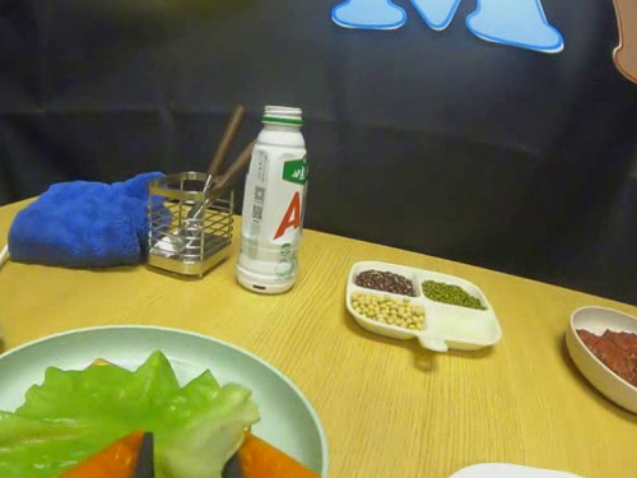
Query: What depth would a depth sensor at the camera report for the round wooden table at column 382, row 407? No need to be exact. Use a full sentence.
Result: The camera is separated from the round wooden table at column 382, row 407 by 26cm.
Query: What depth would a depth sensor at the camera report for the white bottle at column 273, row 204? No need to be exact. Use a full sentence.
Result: The camera is separated from the white bottle at column 273, row 204 by 38cm.
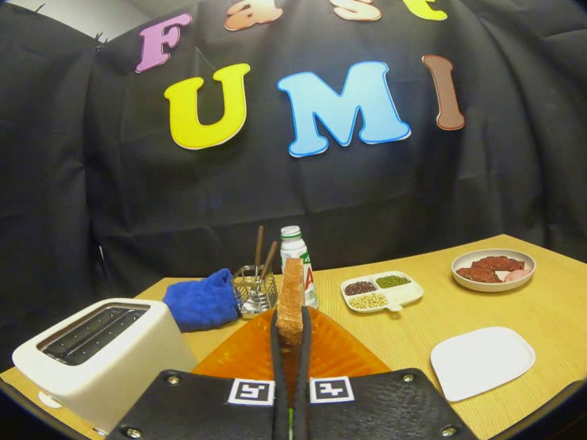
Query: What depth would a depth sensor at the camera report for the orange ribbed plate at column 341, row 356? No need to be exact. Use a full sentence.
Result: The camera is separated from the orange ribbed plate at column 341, row 356 by 9cm.
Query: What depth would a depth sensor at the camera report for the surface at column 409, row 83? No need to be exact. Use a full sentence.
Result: The camera is separated from the surface at column 409, row 83 by 61cm.
